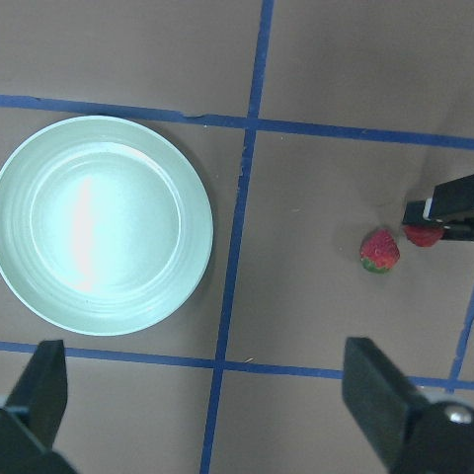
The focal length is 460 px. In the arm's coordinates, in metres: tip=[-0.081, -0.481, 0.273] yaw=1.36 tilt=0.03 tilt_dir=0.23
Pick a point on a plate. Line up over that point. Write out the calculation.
Plate: at (100, 222)
Spot straight below the gripper: (186, 212)
Gap right in the picture ≈ -0.079 m
Gap up in the picture ≈ -0.009 m
Picture right, in the arm's axes = (cos(yaw), sin(yaw)) = (cos(1.36), sin(1.36)) = (0.209, 0.978)
Picture up, in the arm's axes = (-sin(yaw), cos(yaw)) = (-0.978, 0.209)
Move = gap right × picture right + gap up × picture up = -0.079 × (0.209, 0.978) + (-0.009) × (-0.978, 0.209) = (-0.008, -0.079) m
New position = tip + move = (-0.081, -0.481) + (-0.008, -0.079) = (-0.089, -0.560) m
Length of the move = √((-0.008)² + (-0.079)²) = 0.079 m
Lined up before moving (within 0.02 m)? 0.079 ≥ 0.02, so no
